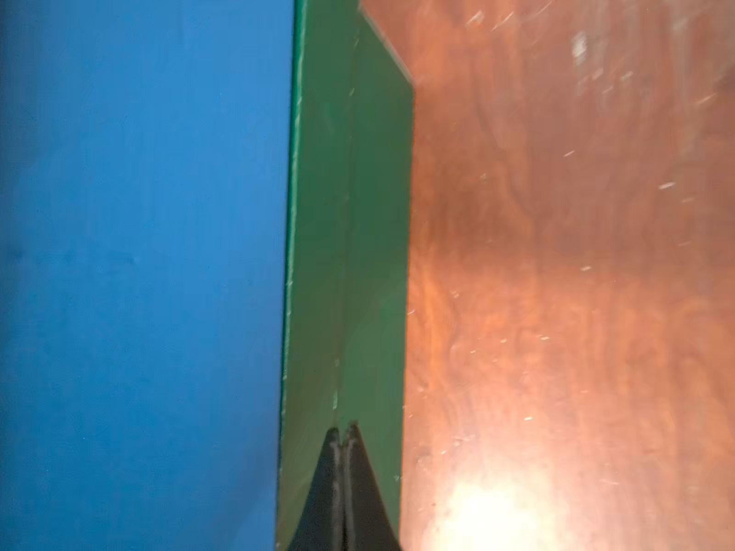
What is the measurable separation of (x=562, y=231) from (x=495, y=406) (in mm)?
98

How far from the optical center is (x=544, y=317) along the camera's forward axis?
0.175 m

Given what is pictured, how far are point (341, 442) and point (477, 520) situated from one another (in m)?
0.152

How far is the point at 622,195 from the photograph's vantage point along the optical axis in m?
0.160

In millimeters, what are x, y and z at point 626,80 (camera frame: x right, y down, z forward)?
(128, -91, 161)

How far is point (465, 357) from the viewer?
0.639 ft

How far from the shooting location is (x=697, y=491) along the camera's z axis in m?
0.145

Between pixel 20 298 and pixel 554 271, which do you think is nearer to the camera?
pixel 20 298

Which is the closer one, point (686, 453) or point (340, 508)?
point (340, 508)

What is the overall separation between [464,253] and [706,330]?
0.354 ft

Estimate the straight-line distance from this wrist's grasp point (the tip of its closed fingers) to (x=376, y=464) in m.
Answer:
0.100

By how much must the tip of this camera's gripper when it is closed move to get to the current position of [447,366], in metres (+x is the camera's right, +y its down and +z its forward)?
(0.056, 0.004, 0.104)

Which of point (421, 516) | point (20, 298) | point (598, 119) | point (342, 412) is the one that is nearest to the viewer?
point (20, 298)

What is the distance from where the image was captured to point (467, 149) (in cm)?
19.8

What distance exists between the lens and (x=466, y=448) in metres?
0.193

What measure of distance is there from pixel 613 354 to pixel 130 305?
0.199 meters

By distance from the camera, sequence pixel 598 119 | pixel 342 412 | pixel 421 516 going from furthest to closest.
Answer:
pixel 421 516
pixel 598 119
pixel 342 412

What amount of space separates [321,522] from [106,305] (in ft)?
0.207

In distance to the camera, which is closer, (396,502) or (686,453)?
(396,502)

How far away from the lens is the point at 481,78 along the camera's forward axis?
0.196 m

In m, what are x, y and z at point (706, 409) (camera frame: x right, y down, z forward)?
(0.146, 0.054, 0.144)

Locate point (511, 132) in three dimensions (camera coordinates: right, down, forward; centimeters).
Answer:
(8.4, -7.8, 18.6)

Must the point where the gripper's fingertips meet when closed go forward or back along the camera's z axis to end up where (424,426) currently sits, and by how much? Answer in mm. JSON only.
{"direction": "forward", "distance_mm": 110}

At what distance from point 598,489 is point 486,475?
0.052 m

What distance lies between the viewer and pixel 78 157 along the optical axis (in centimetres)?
6.0

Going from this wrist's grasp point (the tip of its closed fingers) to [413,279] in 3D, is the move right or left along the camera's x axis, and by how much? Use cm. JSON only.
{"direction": "right", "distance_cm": 3.6}

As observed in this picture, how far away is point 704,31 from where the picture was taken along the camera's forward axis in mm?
148
